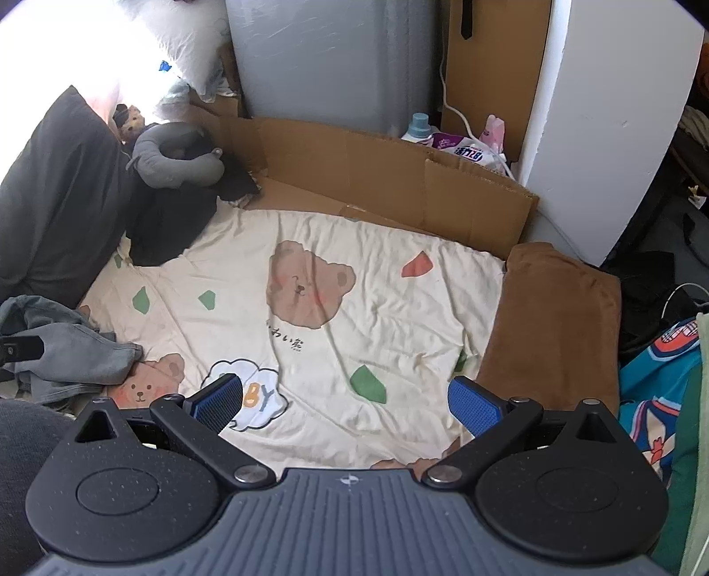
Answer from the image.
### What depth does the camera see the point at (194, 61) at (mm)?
588 millimeters

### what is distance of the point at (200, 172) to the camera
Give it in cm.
76.5 centimeters

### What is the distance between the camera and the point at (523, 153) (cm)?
67.1 centimeters

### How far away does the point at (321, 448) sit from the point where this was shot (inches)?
18.9 inches

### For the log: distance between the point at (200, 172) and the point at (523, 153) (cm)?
84.3 centimeters

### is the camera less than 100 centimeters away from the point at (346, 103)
Yes

